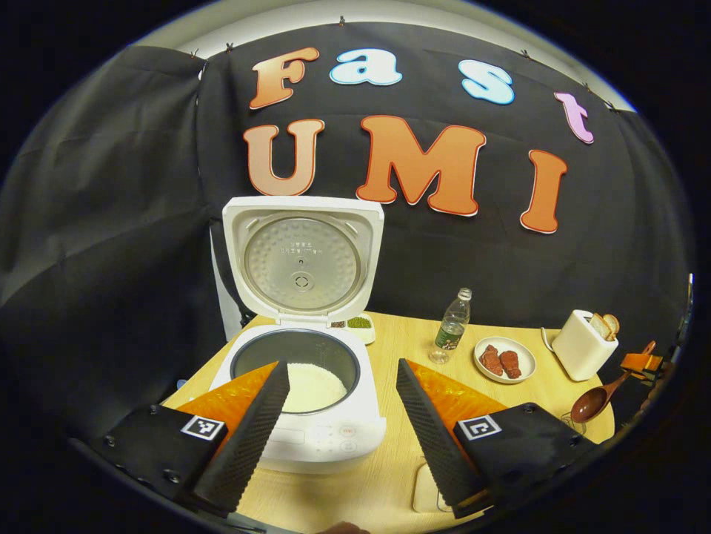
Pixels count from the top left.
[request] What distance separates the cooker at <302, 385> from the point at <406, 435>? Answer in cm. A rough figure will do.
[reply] 23
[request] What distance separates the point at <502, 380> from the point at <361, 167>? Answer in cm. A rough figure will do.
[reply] 75
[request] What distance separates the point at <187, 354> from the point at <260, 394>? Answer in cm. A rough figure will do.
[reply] 106
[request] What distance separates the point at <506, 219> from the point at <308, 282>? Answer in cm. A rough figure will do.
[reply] 59
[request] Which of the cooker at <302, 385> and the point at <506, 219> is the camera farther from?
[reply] point at <506, 219>
